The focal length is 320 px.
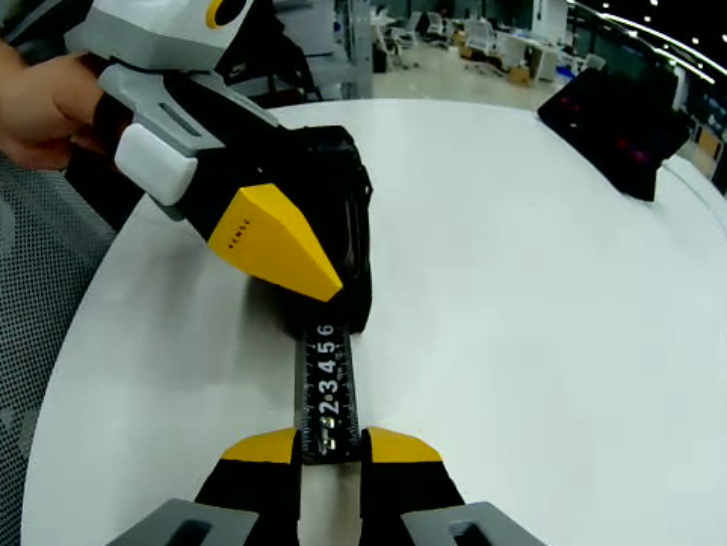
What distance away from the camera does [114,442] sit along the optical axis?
0.384ft

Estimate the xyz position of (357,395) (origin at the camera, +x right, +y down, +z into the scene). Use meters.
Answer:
(-0.002, 0.060, 0.150)

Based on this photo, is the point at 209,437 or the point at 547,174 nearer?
the point at 209,437

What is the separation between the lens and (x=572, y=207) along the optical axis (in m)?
0.25

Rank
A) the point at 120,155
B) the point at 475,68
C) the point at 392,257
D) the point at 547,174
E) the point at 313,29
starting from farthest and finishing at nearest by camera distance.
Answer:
the point at 475,68 > the point at 313,29 > the point at 547,174 > the point at 392,257 > the point at 120,155

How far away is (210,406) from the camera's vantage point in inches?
5.55

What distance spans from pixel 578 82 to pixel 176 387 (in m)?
0.62

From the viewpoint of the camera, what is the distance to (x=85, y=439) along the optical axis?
113 mm

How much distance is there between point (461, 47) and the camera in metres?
3.54

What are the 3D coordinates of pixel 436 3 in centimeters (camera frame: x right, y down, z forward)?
(132.6, -437.8, 377.0)

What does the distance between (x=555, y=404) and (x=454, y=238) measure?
134mm

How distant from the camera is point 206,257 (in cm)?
21.4

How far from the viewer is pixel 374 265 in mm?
209

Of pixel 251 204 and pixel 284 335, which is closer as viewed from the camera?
pixel 251 204

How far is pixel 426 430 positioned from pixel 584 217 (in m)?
0.24

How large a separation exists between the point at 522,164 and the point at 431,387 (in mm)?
275

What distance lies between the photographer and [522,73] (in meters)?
2.98
